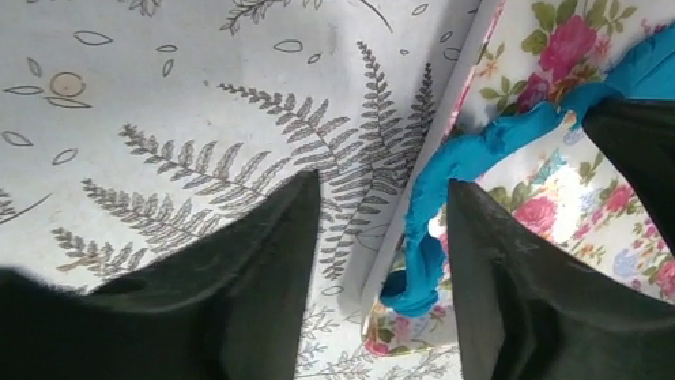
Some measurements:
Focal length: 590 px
**How should I move, left or right, to get my gripper in line with the blue dough strip seen at (x=666, y=70)?**
right

**If the hand keeps moving straight where it points, how far until the fingertips are level with the blue dough strip seen at (x=666, y=70) in centimeters? Just the number.**
9.3

